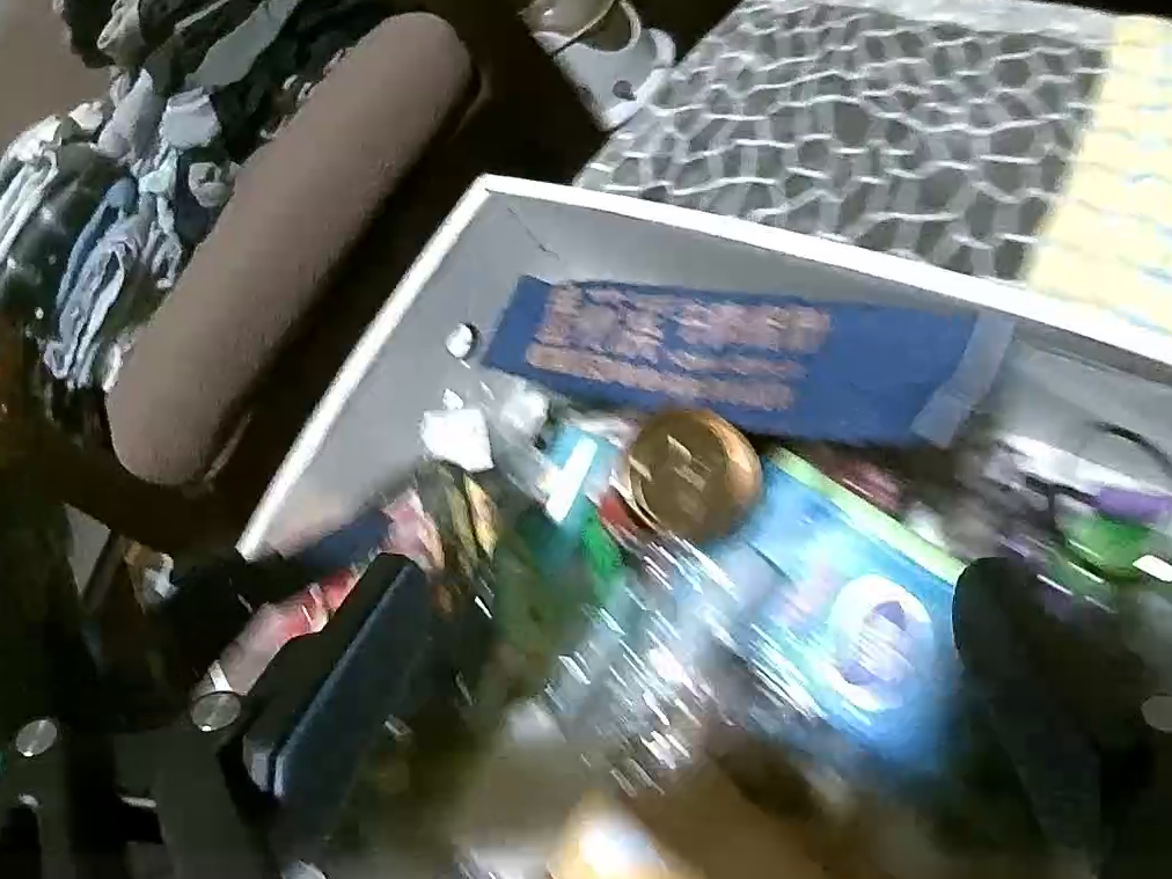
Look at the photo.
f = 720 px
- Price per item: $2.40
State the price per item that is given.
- The price per item is $2.40.
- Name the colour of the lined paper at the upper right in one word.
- Yellow
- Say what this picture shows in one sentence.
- A blurry view from a gripper shows a white-edged box full of assorted colourful items, next to a brown padded armrest and a pile of fabric.
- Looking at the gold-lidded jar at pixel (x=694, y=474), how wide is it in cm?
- about 4.8 cm
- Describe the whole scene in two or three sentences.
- A white-sided bin holds a jumble of items, including a long blue package, a round gold lid and a shiny light-blue packet, with much of it blurred by motion. Dark gripper fingers reach in from the lower edges. Around the bin are a brown padded armrest with a pile of clothes or fabric beside it, a grey and white patterned surface and a yellow lined sheet of paper.
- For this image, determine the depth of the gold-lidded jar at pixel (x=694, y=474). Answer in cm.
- about 24.7 cm
